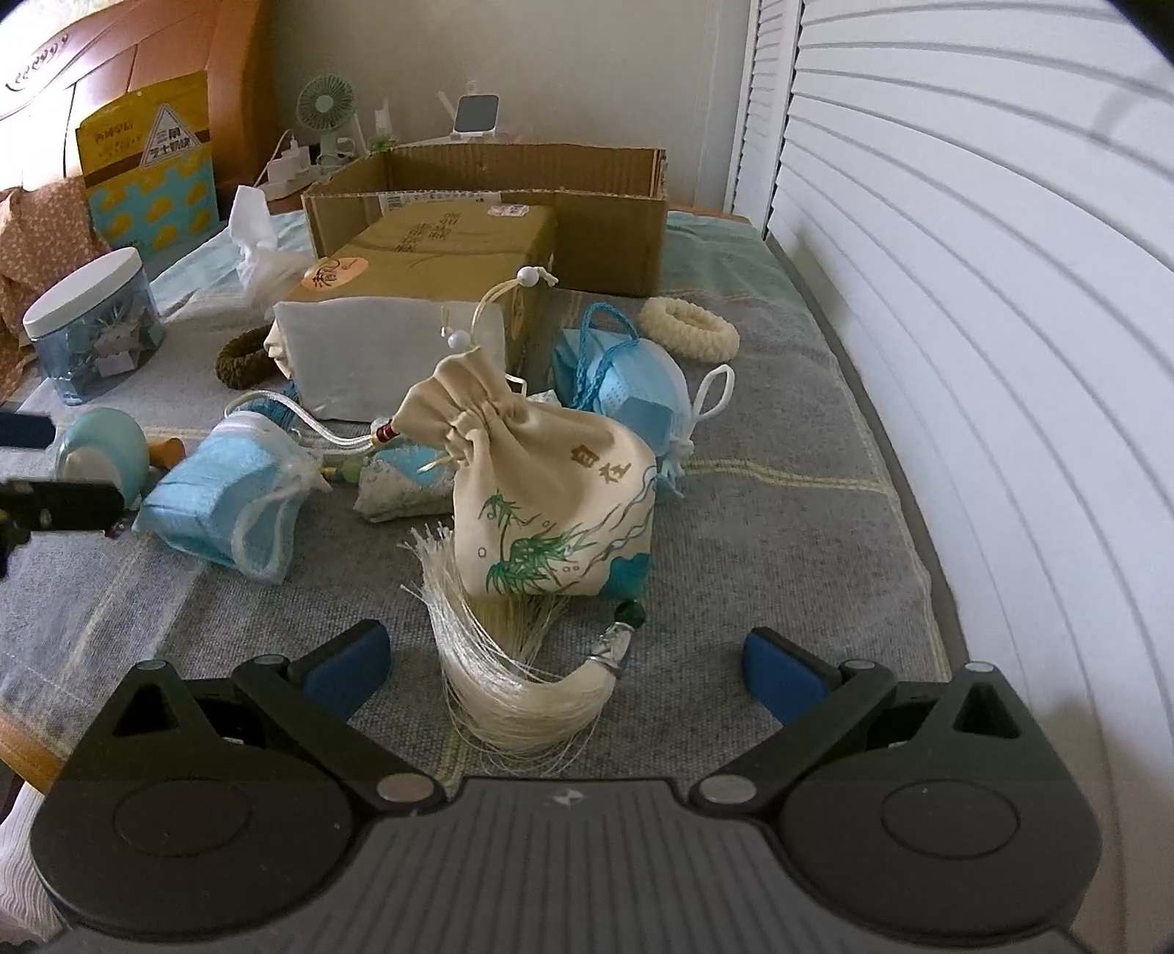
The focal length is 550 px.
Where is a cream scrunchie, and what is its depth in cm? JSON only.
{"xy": [679, 326], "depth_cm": 22.7}
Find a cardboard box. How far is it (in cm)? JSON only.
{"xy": [609, 200], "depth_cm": 25.9}
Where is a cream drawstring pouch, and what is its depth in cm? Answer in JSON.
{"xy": [552, 488], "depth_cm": 15.1}
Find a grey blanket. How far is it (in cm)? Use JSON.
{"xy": [789, 534], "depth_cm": 18.0}
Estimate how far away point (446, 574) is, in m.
0.151
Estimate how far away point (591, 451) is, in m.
0.157
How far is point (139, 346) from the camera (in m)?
0.264
